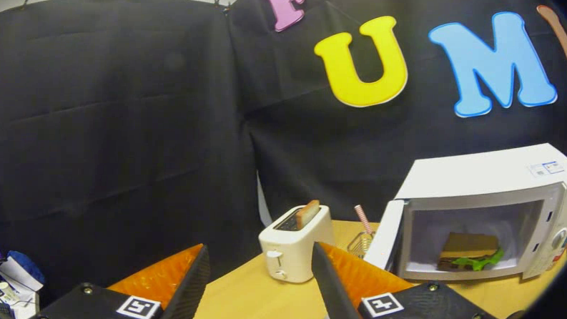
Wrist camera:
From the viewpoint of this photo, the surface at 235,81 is 103 centimeters away.
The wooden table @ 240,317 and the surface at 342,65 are 90 centimeters apart.
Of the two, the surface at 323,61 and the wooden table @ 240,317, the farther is the surface at 323,61.
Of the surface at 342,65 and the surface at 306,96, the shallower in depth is the surface at 342,65.
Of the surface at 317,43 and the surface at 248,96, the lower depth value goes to the surface at 317,43.
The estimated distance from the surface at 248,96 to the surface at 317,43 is 44 centimeters.
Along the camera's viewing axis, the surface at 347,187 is 83 centimeters out.
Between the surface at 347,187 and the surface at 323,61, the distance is 53 centimeters.
